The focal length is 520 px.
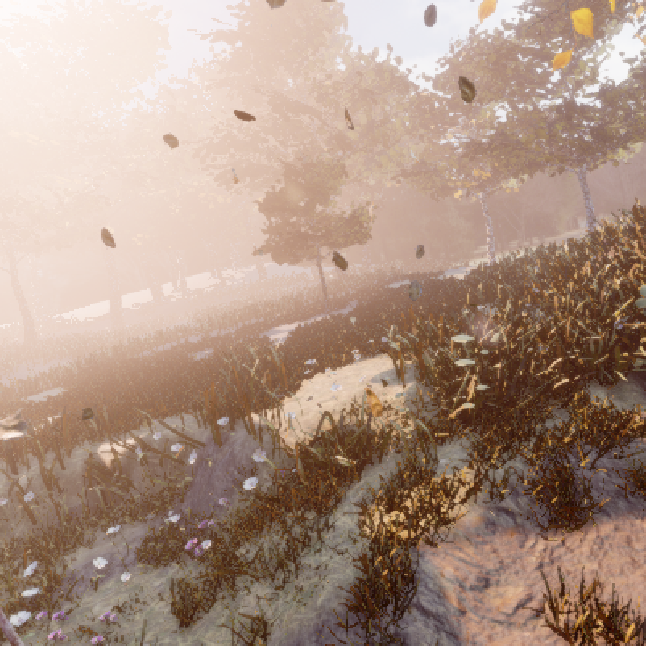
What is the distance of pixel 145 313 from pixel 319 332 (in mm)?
54955

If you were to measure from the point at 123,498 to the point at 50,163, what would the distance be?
48.0m

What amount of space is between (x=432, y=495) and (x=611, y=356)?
208 inches

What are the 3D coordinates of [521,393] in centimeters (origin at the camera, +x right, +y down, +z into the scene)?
(421, 145, 1078)

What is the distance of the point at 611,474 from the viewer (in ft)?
25.0

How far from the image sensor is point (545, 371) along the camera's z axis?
1045cm

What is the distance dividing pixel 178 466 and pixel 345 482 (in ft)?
15.8

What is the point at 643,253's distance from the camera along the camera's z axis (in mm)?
12832

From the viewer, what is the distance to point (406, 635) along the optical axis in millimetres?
5746

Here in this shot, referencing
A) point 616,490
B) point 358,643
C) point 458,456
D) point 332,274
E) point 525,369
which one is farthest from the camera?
point 332,274

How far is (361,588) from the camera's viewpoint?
665cm

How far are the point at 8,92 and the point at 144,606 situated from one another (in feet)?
185

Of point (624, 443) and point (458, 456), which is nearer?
point (624, 443)

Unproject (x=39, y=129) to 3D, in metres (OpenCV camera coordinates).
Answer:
(-25.46, -17.77, 47.57)

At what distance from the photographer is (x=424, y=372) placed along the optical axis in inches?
467

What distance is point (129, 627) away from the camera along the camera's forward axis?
26.2 ft

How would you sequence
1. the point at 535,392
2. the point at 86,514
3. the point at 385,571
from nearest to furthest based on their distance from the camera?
the point at 385,571 < the point at 535,392 < the point at 86,514

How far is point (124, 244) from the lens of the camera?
79.4 meters

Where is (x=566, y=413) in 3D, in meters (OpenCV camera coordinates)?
(4.75, 1.71, 9.90)

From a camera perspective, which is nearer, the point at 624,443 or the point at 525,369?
the point at 624,443

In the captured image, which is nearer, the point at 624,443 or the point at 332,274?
the point at 624,443

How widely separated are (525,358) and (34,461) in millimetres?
12091

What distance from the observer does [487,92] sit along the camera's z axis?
3465 centimetres
